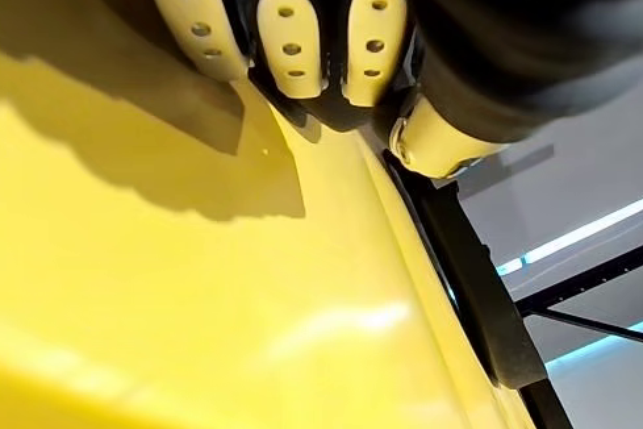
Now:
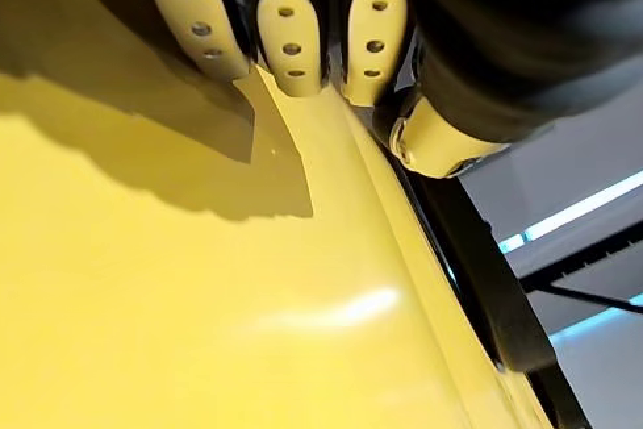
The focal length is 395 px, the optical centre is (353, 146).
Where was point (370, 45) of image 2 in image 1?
on the gripper
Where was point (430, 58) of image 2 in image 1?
on the gripper
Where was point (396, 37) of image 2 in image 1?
on the gripper
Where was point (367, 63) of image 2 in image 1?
on the gripper
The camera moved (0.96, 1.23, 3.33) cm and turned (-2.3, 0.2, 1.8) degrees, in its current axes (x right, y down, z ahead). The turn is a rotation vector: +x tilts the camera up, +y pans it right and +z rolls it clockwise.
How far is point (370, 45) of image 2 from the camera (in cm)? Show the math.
In image 1: it moves with the camera, so can't triangulate
Estimated depth ≈ 8.7 cm
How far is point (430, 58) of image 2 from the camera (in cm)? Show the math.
In image 1: it moves with the camera, so can't triangulate
Estimated depth ≈ 7.3 cm
